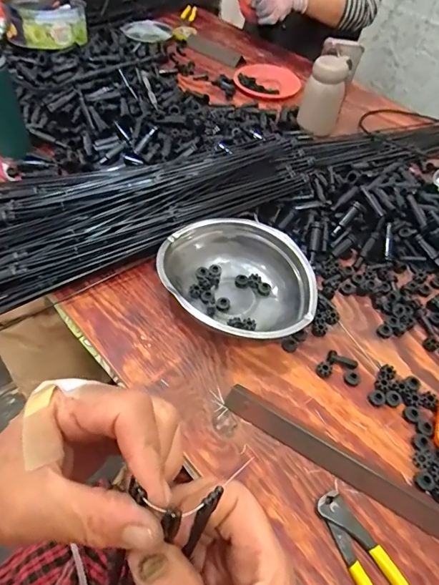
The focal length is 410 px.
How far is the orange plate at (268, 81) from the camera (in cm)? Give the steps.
Edge pixels: (233, 80), (301, 83)
Actual size ≈ 16.7 cm
Size in the image = sqrt((301 - 233)^2 + (83 - 80)^2) = 68 px
Depth = focal length * actual size / size in the image = 410 * 16.7 / 68 = 100.7 cm
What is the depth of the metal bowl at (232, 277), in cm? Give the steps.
Edge pixels: (158, 276), (315, 276)
Actual size ≈ 21.3 cm
Size in the image = 315 - 158 = 157 px
Depth = focal length * actual size / size in the image = 410 * 21.3 / 157 = 55.6 cm
